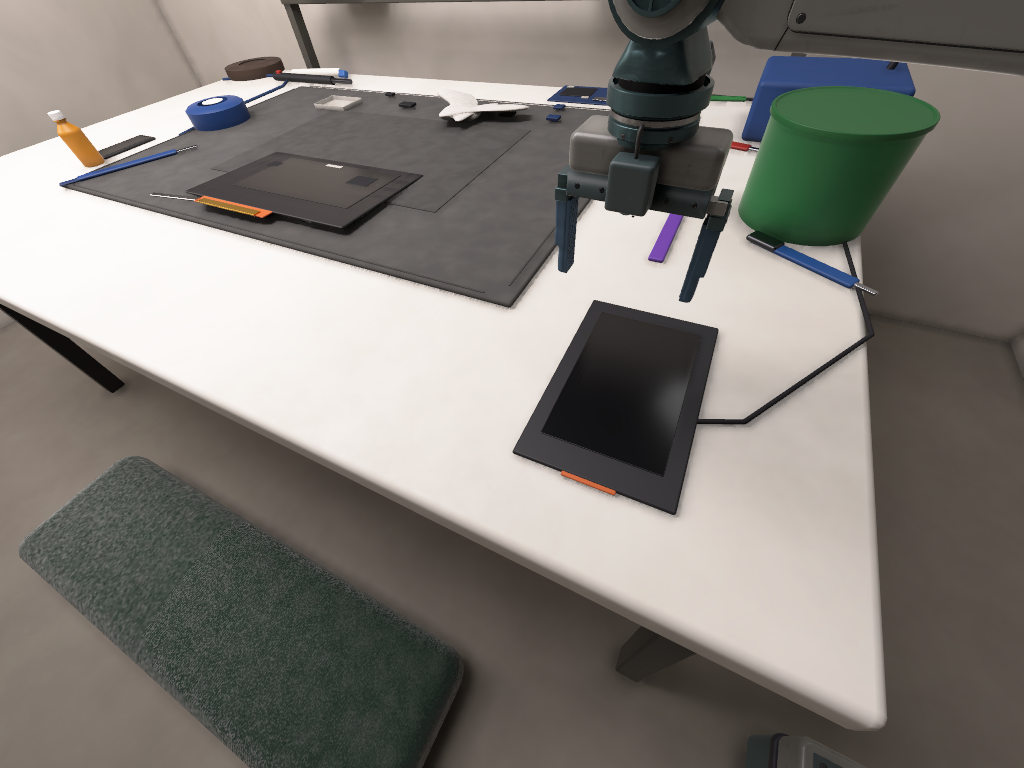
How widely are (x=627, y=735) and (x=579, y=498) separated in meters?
0.79

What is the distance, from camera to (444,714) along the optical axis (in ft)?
2.78

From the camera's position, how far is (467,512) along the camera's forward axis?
42.0cm

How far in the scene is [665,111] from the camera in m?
0.26

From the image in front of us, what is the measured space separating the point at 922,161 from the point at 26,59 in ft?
11.50

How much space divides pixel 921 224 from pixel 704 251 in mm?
1629

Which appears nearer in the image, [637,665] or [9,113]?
[637,665]

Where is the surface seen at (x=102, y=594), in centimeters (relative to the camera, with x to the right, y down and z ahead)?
(-99.4, 51.1, 98.6)

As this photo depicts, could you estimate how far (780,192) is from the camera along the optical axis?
65.0 centimetres

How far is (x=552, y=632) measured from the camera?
99.1 centimetres

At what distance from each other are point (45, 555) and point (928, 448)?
2.50 metres

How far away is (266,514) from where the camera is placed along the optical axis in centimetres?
124.2

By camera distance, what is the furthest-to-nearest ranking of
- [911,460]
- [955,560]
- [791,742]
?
[911,460] → [955,560] → [791,742]

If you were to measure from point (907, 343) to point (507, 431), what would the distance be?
5.921 feet

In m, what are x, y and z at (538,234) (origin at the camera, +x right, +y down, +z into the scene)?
(0.048, -0.272, 0.740)

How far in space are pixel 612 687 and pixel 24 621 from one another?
1.55 m

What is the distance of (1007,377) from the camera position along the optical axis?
1.38m

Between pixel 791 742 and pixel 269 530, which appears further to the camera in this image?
pixel 269 530

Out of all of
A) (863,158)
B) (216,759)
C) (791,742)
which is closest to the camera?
(863,158)

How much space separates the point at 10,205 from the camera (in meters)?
1.01

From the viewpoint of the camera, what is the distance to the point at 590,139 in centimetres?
30.2

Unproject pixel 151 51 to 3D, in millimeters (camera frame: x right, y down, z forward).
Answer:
(-1889, -1742, 2128)

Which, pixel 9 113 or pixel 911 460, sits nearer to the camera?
pixel 911 460
